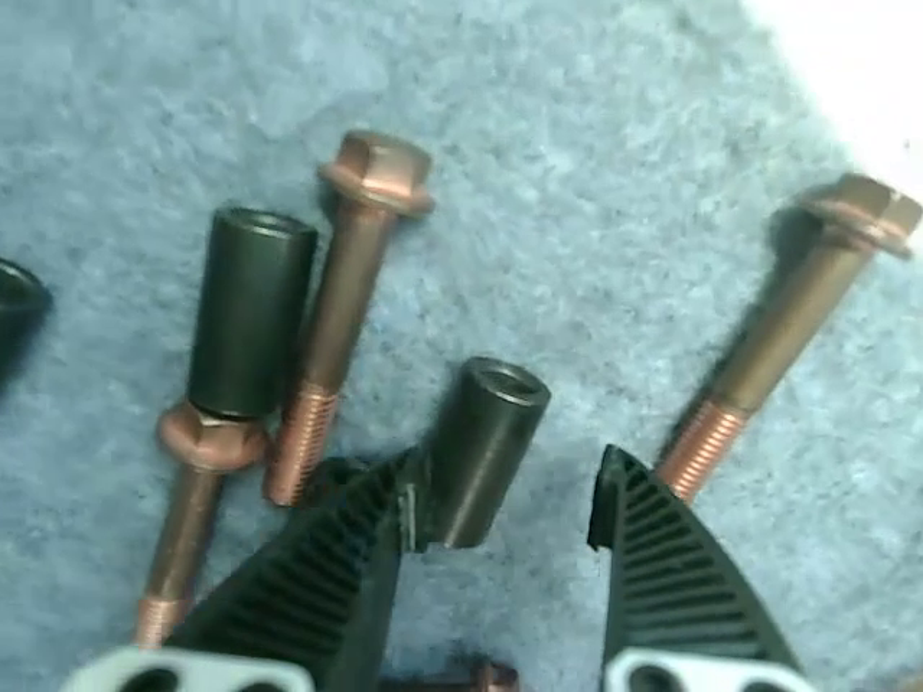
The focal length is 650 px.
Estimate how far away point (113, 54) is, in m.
0.112
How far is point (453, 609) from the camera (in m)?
0.147
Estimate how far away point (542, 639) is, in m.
0.150
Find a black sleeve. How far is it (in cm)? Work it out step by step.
Location: (489, 451)
Edge pixels: (430, 541), (514, 364)
Size in the image = √((514 - 430)² + (541 - 364)²) = 196 px
True size ≈ 3.8 cm
Depth = focal length × true size / size in the image = 650 × 3.8 / 196 = 12.6 cm
